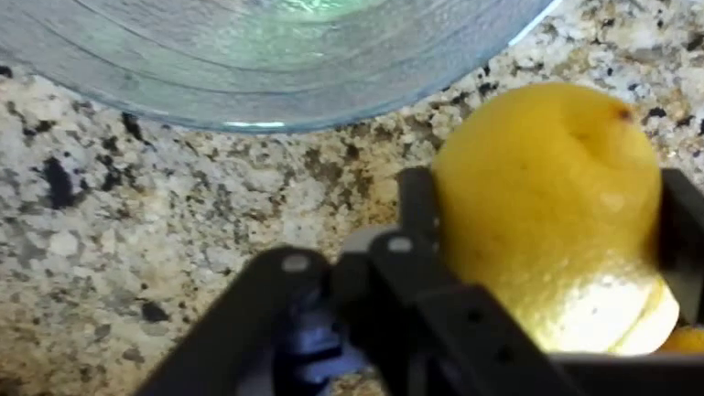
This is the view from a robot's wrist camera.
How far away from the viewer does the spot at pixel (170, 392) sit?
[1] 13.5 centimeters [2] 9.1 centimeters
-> [2]
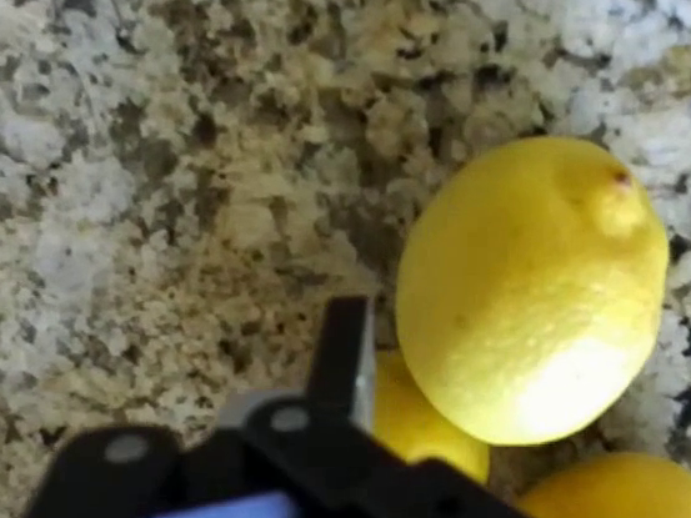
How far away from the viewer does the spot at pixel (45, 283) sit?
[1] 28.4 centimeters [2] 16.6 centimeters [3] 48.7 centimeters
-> [1]
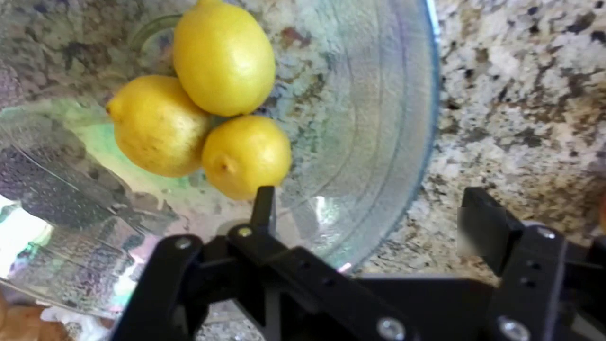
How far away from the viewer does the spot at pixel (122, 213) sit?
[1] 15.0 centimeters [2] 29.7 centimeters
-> [2]
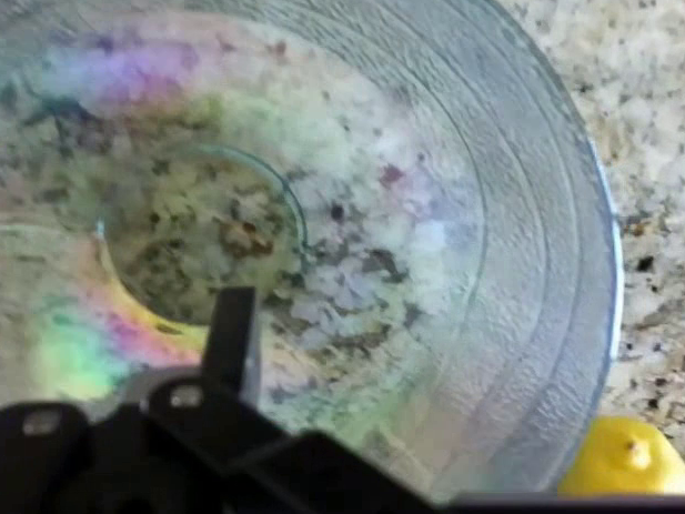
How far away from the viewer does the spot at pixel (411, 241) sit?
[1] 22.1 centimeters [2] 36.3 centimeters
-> [2]
